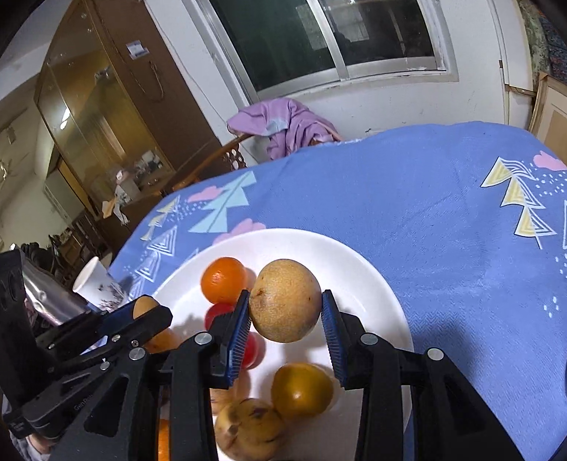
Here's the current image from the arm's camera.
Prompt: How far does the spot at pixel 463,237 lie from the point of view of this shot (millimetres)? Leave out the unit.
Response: 158

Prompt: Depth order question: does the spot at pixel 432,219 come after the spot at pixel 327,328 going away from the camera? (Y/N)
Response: Y

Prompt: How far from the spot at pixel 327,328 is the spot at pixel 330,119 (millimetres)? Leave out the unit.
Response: 1152

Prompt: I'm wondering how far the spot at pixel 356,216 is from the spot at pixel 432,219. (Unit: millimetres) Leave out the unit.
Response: 80

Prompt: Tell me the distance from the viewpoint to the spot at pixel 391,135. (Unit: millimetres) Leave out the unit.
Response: 322

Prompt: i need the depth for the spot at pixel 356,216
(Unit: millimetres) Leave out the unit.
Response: 230

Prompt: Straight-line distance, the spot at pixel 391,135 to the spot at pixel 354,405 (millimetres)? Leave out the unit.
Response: 369

